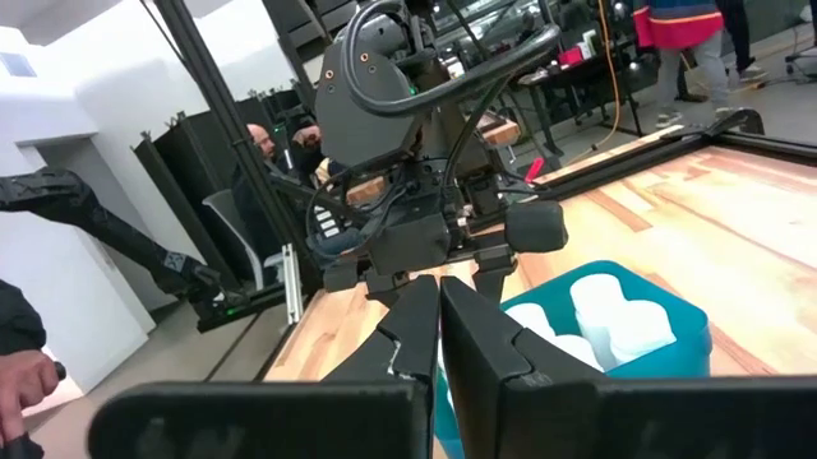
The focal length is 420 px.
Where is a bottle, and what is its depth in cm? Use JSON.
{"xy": [642, 333], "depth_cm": 25.6}
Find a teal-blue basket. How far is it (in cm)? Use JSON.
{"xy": [679, 361], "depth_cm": 24.8}
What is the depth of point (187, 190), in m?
3.657
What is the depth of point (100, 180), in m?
3.871
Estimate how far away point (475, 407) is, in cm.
7.6
